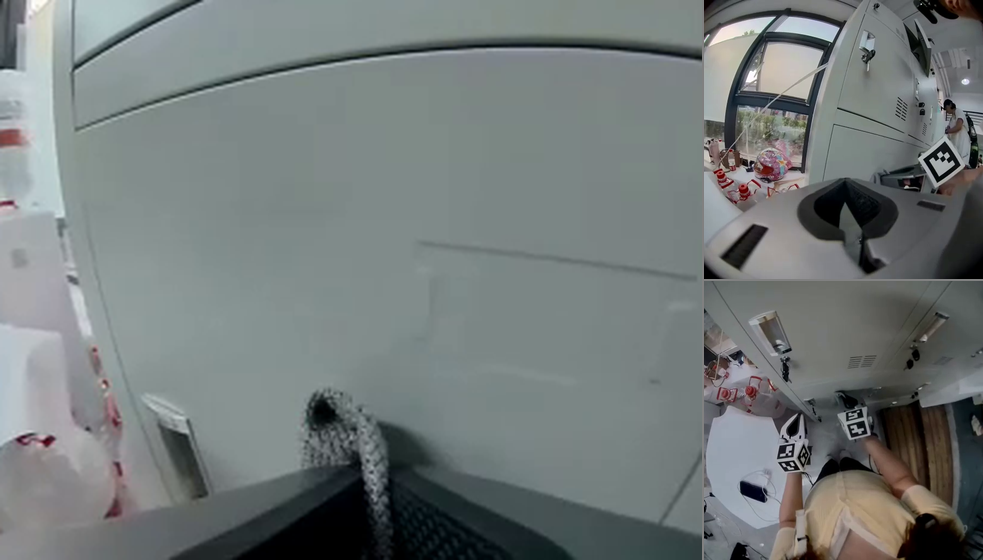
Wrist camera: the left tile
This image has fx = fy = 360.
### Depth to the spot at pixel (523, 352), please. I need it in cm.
approximately 8.3 cm

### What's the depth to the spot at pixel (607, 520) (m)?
approximately 0.057 m

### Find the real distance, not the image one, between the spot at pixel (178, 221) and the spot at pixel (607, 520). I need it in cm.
approximately 15.7 cm

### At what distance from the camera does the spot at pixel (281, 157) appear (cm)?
approximately 10.0 cm

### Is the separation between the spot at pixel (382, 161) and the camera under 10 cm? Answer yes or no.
yes

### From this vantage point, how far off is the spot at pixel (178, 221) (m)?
approximately 0.129 m

